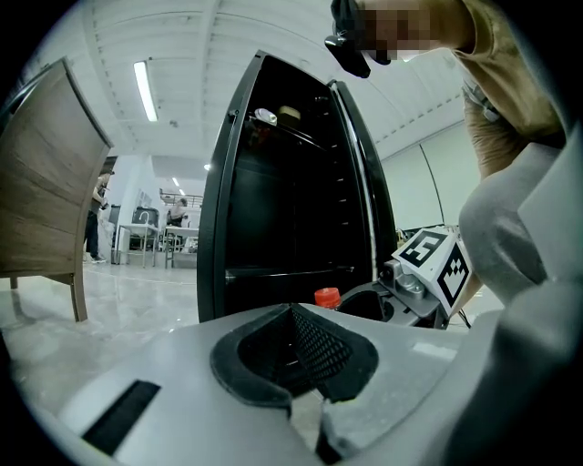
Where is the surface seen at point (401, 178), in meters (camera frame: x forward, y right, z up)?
(2.674, 2.619, 1.310)

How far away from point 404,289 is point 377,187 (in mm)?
297

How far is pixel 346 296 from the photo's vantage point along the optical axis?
0.193 meters

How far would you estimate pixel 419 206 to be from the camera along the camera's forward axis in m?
2.349

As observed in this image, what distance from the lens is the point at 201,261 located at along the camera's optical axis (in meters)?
0.158

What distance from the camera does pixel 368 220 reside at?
0.345m

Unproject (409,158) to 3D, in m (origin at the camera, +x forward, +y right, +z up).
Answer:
(2.425, 2.762, 1.757)

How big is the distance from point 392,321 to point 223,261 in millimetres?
205

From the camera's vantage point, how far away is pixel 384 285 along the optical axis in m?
0.165

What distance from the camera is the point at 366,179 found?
1.180 ft

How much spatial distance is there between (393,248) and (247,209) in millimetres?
475

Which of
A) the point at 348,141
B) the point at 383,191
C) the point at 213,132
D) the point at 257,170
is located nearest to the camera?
the point at 383,191

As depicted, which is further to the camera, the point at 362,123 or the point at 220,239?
the point at 362,123

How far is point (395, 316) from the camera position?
0.364ft

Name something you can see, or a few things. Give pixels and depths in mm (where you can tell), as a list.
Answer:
- fridge (291, 183): 581 mm
- wooden panel (46, 183)
- bottle cap (327, 298): 141 mm

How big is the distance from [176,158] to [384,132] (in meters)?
5.521

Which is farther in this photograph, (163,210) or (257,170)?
(163,210)

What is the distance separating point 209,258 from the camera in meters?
0.161
